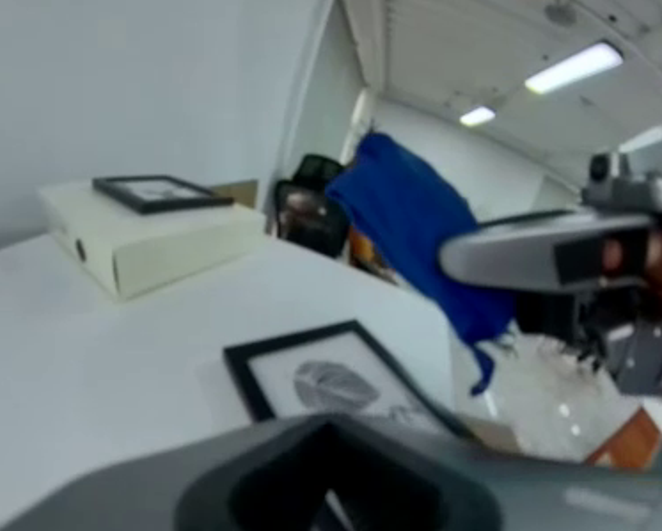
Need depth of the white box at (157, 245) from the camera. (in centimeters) around 25.1cm
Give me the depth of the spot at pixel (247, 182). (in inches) around 45.8in
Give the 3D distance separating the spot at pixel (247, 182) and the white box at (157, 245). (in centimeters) around 99.9cm
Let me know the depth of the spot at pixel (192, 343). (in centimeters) around 21.6cm
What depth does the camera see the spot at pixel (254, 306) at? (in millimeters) around 292mm
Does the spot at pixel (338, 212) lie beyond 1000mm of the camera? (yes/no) yes
